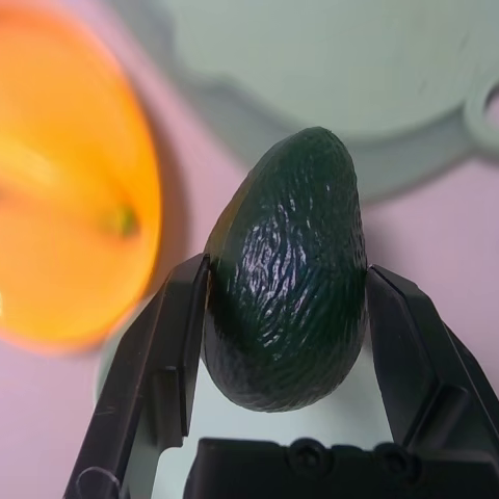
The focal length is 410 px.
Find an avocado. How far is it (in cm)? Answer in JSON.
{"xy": [286, 321], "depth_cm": 11.1}
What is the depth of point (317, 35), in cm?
18.8
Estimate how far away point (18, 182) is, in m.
0.271
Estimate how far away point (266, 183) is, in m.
0.124
